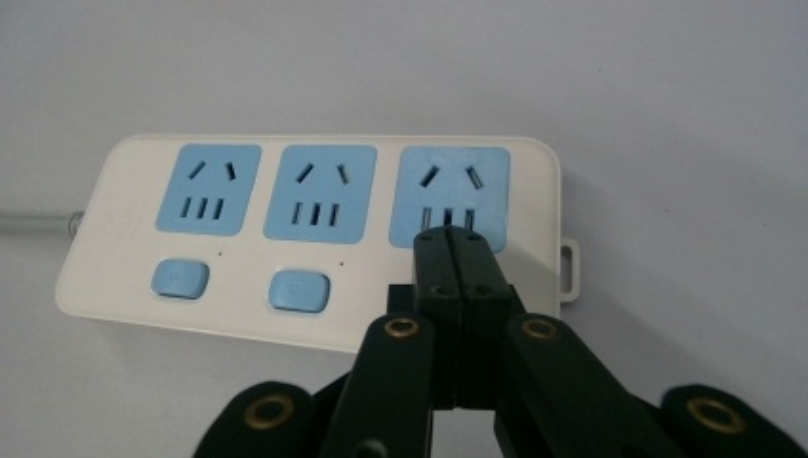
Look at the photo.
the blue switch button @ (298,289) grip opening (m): 0.01
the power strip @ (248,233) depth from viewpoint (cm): 13
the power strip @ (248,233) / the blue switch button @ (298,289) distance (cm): 3
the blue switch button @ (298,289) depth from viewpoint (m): 0.12
